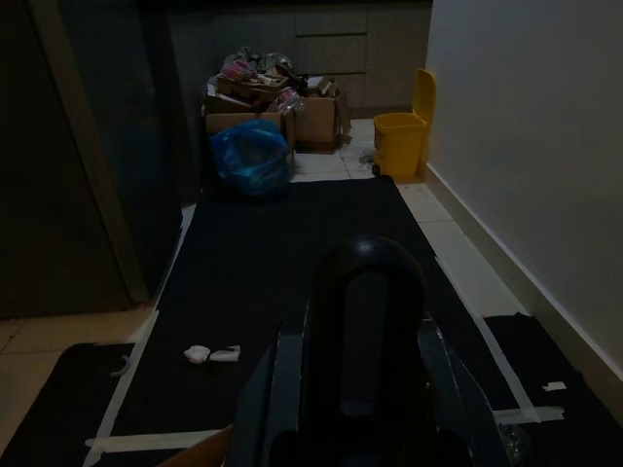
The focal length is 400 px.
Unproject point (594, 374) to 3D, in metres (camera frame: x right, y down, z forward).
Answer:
(0.607, 0.309, 0.832)

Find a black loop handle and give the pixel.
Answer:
[365,321]

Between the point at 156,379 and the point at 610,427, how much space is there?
3.221 ft

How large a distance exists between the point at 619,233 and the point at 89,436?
114.6 cm

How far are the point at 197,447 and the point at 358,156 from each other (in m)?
1.69

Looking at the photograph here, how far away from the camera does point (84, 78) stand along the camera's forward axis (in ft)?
2.67

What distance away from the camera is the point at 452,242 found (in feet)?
4.49

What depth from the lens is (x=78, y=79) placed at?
0.80 meters

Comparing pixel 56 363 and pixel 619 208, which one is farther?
pixel 56 363

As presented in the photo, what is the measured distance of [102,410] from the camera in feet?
2.80

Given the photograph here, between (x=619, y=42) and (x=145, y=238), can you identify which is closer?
(x=619, y=42)

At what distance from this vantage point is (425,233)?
1.42 metres

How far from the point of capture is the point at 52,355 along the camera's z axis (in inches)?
38.72

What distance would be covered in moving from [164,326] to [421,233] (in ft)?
2.98

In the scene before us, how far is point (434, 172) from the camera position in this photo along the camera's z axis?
1638 millimetres

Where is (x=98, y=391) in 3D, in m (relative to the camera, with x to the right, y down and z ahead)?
(-0.493, 0.370, 0.892)

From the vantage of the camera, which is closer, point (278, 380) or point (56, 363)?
point (278, 380)

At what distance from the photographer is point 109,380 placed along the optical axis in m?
0.92
